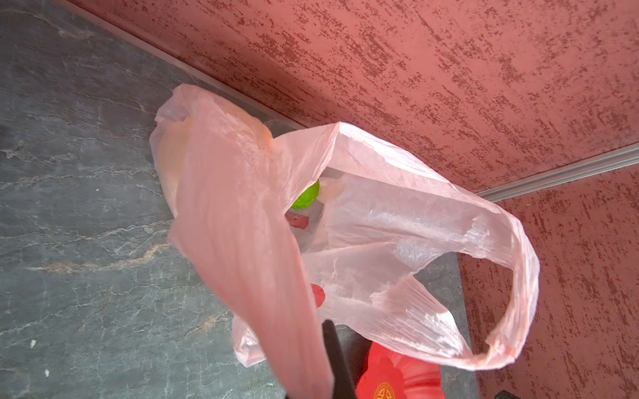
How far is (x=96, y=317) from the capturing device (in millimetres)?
261

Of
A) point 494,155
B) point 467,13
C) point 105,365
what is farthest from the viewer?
point 494,155

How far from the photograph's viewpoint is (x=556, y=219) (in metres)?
0.655

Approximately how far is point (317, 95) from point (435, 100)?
0.734ft

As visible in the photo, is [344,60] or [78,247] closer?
[78,247]

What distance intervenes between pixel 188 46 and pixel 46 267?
0.337 metres

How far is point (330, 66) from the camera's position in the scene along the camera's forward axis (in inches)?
15.95

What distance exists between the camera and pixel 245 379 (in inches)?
12.94

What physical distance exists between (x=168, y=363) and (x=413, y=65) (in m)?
0.519

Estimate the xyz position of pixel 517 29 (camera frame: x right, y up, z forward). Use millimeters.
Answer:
(277, 223, 334)

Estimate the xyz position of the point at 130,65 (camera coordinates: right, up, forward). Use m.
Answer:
(-0.274, 0.182, 0.350)

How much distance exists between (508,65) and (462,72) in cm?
6.7

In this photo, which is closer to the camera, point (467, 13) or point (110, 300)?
point (110, 300)

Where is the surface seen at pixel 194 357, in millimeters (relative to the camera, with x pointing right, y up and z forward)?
(-155, -183, 302)

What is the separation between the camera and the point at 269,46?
1.252ft

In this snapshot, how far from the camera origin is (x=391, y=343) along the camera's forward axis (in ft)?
0.677

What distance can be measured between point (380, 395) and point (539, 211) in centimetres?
64.4

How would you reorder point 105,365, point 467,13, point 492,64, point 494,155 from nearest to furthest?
1. point 105,365
2. point 467,13
3. point 492,64
4. point 494,155

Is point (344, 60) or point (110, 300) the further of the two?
point (344, 60)

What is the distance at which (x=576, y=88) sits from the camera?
414mm

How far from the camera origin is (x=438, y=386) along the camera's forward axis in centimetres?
48.4

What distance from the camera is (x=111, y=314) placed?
269 mm

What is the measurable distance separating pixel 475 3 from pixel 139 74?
1.548 ft
